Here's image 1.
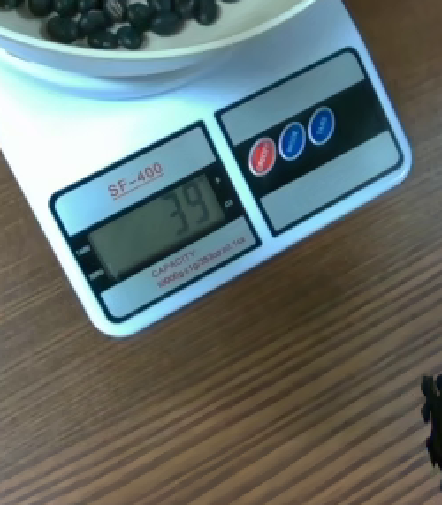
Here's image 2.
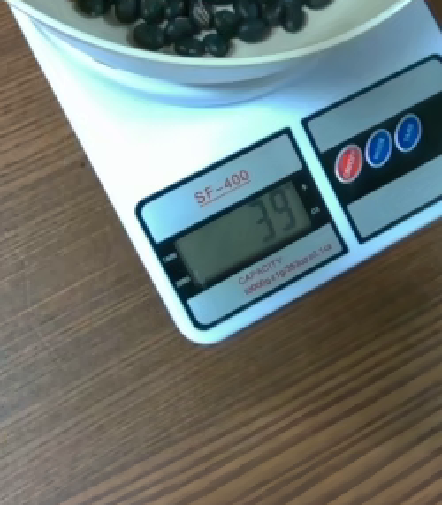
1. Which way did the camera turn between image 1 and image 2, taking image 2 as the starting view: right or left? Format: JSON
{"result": "right"}
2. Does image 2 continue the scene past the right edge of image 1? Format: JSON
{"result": "no"}
